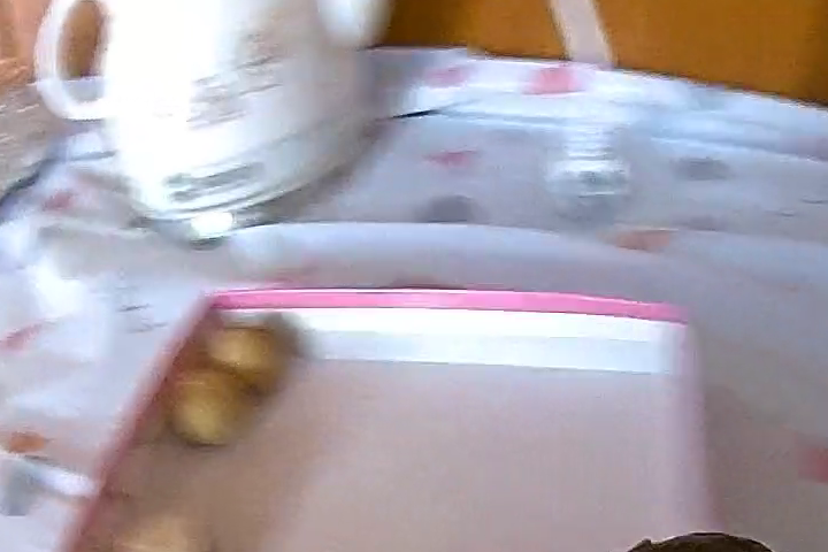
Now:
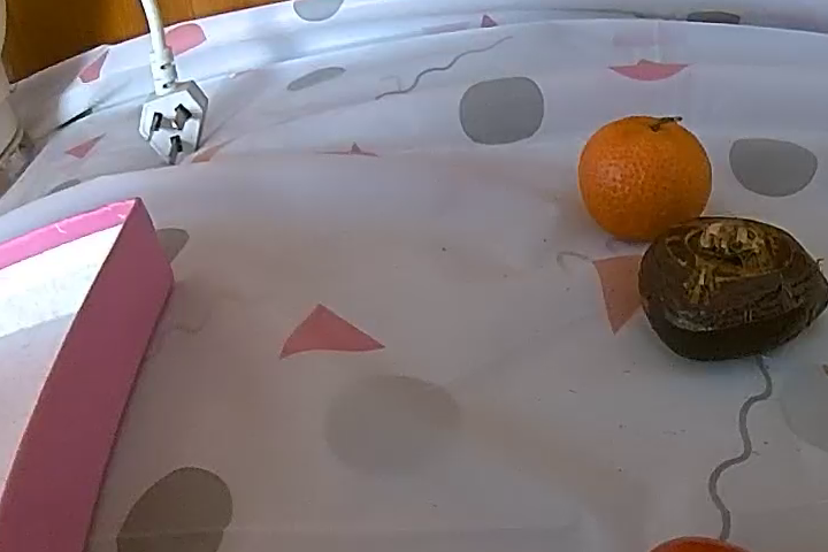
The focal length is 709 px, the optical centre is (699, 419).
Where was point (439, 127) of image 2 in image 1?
out of view
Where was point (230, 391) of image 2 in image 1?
[766, 496]
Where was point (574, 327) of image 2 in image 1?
out of view
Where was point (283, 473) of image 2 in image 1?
out of view
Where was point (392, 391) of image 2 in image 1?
out of view
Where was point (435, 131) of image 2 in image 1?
out of view
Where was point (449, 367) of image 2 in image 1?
out of view
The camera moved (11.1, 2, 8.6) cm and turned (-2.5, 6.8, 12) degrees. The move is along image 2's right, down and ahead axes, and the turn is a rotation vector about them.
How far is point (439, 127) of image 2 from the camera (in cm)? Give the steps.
Match in image 1: out of view, so can't triangulate
Depth ≈ 22.7 cm
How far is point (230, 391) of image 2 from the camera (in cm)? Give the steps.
Match in image 1: (766, 496)
Lens distortion: too large to triangulate
Depth ≈ 14.4 cm
